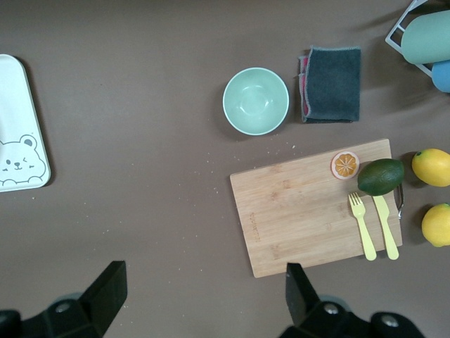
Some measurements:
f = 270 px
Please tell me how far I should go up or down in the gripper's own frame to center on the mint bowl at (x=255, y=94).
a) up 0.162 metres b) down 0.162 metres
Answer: a) up 0.162 metres
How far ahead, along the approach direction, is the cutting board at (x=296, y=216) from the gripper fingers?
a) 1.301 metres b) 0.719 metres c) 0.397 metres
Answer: c) 0.397 metres
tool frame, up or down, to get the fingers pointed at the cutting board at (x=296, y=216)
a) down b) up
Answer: a) down
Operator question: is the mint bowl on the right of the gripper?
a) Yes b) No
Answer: a) Yes
